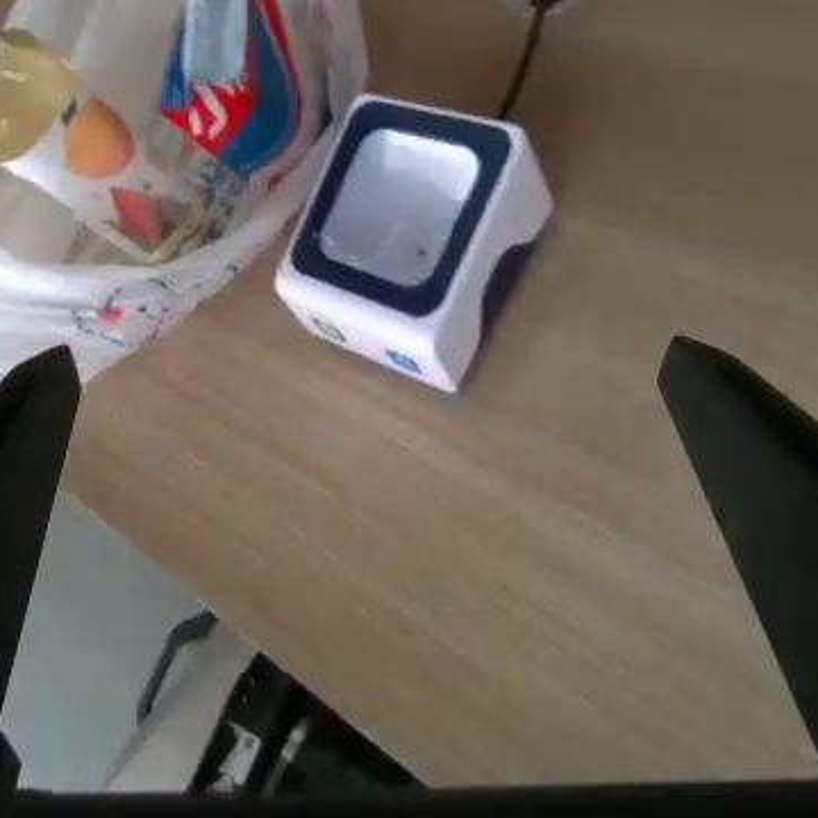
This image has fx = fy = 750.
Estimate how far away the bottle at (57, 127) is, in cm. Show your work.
True span: about 5.3 cm
Edge pixels: (16, 171), (88, 95)
Apparent span = sqrt((88 - 16)^2 + (171 - 95)^2) = 105 px
Distance from the camera = focal length * true span / apparent span = 750 * 5.3 / 105 = 37.9 cm
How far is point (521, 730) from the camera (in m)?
0.32
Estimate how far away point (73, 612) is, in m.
1.37
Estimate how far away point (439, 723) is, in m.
0.33
